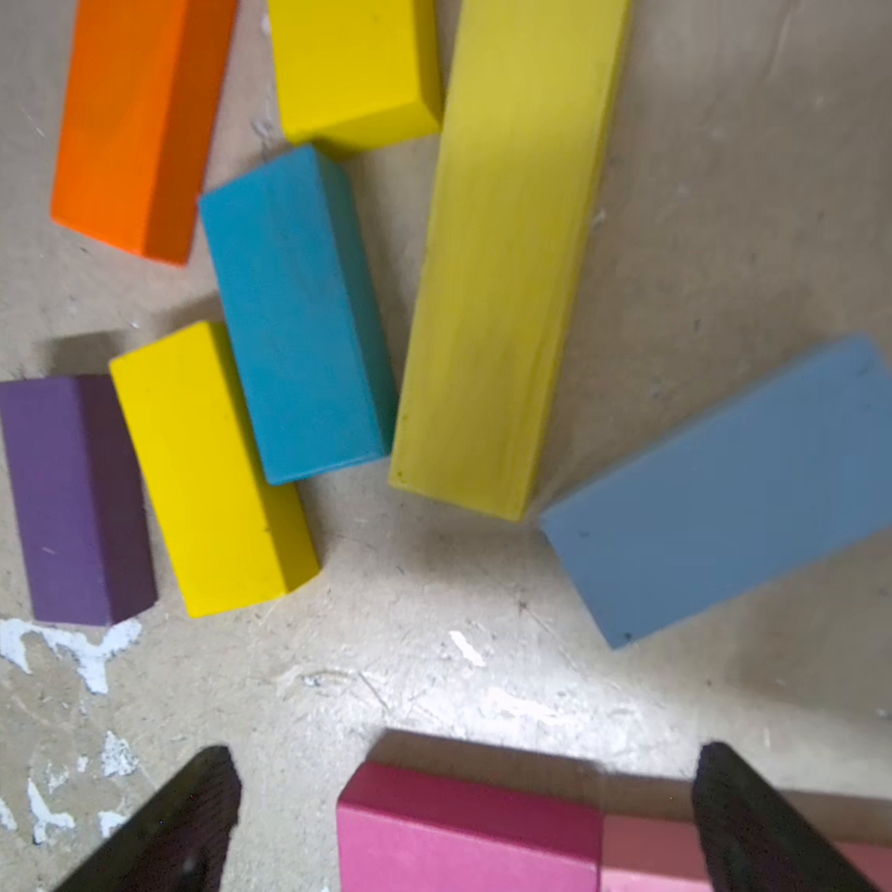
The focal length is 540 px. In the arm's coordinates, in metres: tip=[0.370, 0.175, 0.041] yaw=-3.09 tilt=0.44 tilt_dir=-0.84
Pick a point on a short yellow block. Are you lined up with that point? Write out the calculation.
Short yellow block: pixel (234, 521)
Going straight down, the gripper lands at: (500, 685)
Error right in the picture: about -0.059 m
Error up in the picture: about 0.036 m
Picture right, in the arm's axes = (cos(yaw), sin(yaw)) = (cos(-3.09), sin(-3.09)) = (-0.999, -0.052)
Picture up, in the arm's axes = (-sin(yaw), cos(yaw)) = (0.052, -0.999)
Move = error right * picture right + error up * picture up = -0.059 * (-0.999, -0.052) + 0.036 * (0.052, -0.999) = (0.061, -0.033) m
Goal = tip + move = (0.370, 0.175) + (0.061, -0.033) = (0.431, 0.142) m
Length of the move = sqrt(0.061^2 + (-0.033)^2) = 0.069 m
Lined up (within 0.02 m)? 0.069 >= 0.02, so no
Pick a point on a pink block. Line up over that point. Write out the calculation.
Pink block: pixel (471, 863)
Going straight down, the gripper lands at: (500, 685)
Error right in the picture: about -0.004 m
Error up in the picture: about -0.032 m
Picture right, in the arm's axes = (cos(yaw), sin(yaw)) = (cos(-3.09), sin(-3.09)) = (-0.999, -0.052)
Picture up, in the arm's axes = (-sin(yaw), cos(yaw)) = (0.052, -0.999)
Move = error right * picture right + error up * picture up = -0.004 * (-0.999, -0.052) + (-0.032) * (0.052, -0.999) = (0.002, 0.032) m
Goal = tip + move = (0.370, 0.175) + (0.002, 0.032) = (0.372, 0.207) m
Length of the move = sqrt(0.002^2 + 0.032^2) = 0.032 m
Lined up before the move (within 0.02 m)? 0.032 >= 0.02, so no
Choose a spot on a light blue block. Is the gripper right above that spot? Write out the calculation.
Light blue block: pixel (803, 465)
Going straight down, the gripper lands at: (500, 685)
Error right in the picture: about 0.053 m
Error up in the picture: about 0.052 m
Picture right, in the arm's axes = (cos(yaw), sin(yaw)) = (cos(-3.09), sin(-3.09)) = (-0.999, -0.052)
Picture up, in the arm's axes = (-sin(yaw), cos(yaw)) = (0.052, -0.999)
Move = error right * picture right + error up * picture up = 0.053 * (-0.999, -0.052) + 0.052 * (0.052, -0.999) = (-0.050, -0.055) m
Goal = tip + move = (0.370, 0.175) + (-0.050, -0.055) = (0.320, 0.120) m
Length of the move = sqrt((-0.050)^2 + (-0.055)^2) = 0.074 m
Lined up (within 0.02 m)? 0.074 >= 0.02, so no
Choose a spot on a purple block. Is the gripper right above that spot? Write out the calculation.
Purple block: pixel (76, 476)
Going straight down, the gripper lands at: (500, 685)
Error right in the picture: about -0.105 m
Error up in the picture: about 0.043 m
Picture right, in the arm's axes = (cos(yaw), sin(yaw)) = (cos(-3.09), sin(-3.09)) = (-0.999, -0.052)
Picture up, in the arm's axes = (-sin(yaw), cos(yaw)) = (0.052, -0.999)
Move = error right * picture right + error up * picture up = -0.105 * (-0.999, -0.052) + 0.043 * (0.052, -0.999) = (0.107, -0.037) m
Goal = tip + move = (0.370, 0.175) + (0.107, -0.037) = (0.477, 0.138) m
Length of the move = sqrt(0.107^2 + (-0.037)^2) = 0.113 m
Lined up (within 0.02 m)? 0.113 >= 0.02, so no
